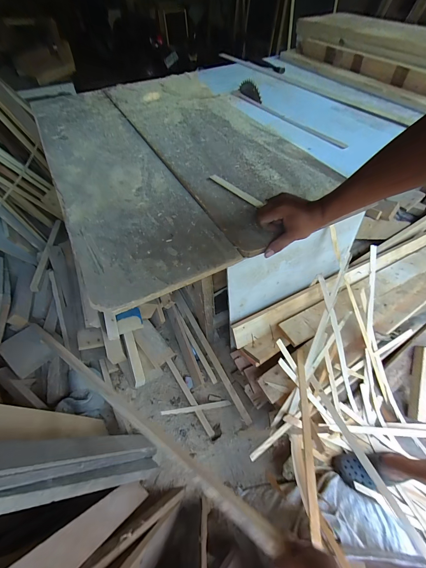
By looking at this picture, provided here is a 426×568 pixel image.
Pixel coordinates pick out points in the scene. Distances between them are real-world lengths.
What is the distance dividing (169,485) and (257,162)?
3.549 feet

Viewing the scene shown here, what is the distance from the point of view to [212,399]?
43.16 inches

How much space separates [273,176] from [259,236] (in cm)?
21.3

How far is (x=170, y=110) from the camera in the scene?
2.963ft

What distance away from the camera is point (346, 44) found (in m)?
1.141

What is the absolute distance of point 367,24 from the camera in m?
1.118

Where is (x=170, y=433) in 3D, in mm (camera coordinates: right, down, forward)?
(-169, 593, 1017)

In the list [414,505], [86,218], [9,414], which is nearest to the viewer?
[86,218]

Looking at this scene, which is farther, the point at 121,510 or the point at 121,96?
the point at 121,96

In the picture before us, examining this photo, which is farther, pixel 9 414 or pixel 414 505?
pixel 414 505

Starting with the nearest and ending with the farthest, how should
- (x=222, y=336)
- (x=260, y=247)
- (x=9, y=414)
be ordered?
(x=260, y=247) → (x=9, y=414) → (x=222, y=336)

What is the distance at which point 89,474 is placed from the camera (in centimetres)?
64.0

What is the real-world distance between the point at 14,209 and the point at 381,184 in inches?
70.54

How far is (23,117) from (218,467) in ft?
6.120

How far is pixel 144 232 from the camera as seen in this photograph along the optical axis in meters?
0.508

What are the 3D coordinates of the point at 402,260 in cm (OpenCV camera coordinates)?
(87.9, -10.5, 120.3)

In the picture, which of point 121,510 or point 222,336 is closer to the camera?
point 121,510

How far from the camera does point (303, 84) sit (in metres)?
1.018

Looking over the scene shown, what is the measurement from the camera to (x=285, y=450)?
3.062 feet

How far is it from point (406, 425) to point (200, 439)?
2.620ft

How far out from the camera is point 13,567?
43.0 cm

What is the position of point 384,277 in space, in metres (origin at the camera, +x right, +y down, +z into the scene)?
(0.752, -0.025, 1.138)

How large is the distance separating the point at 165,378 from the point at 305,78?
1.371 m
